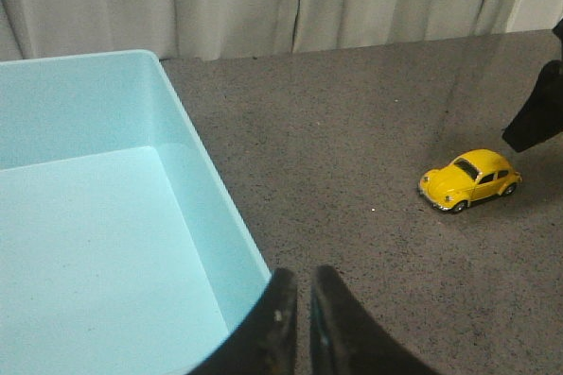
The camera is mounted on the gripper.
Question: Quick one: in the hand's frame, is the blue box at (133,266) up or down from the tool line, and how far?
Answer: Down by 0.112 metres.

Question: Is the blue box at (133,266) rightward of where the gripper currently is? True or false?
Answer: false

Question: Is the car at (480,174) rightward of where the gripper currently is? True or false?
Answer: true

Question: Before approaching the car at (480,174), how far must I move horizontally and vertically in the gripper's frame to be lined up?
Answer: Right by 0.176 metres, down by 0.072 metres.

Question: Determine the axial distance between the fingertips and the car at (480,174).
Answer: Approximately 0.330 metres.

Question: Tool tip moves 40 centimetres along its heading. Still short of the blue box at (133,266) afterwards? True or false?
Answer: false

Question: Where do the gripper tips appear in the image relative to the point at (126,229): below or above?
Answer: Below.

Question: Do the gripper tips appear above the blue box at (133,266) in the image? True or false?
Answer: False.

